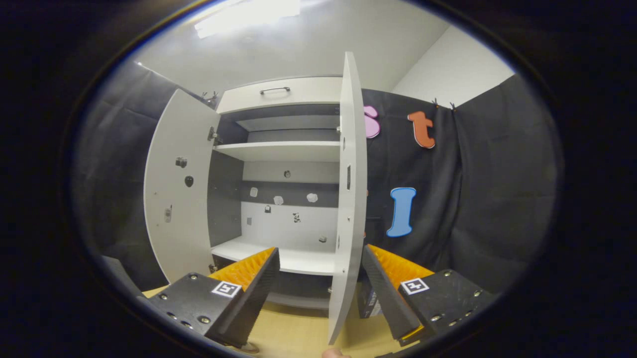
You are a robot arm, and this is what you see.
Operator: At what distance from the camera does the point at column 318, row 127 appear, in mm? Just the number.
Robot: 665
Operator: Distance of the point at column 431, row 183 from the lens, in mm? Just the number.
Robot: 701
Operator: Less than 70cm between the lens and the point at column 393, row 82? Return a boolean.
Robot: False
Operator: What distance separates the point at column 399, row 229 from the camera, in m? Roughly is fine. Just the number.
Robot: 0.71
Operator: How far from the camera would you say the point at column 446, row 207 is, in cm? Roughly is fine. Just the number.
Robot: 68
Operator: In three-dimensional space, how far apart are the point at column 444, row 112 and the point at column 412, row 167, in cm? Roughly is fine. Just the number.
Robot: 56
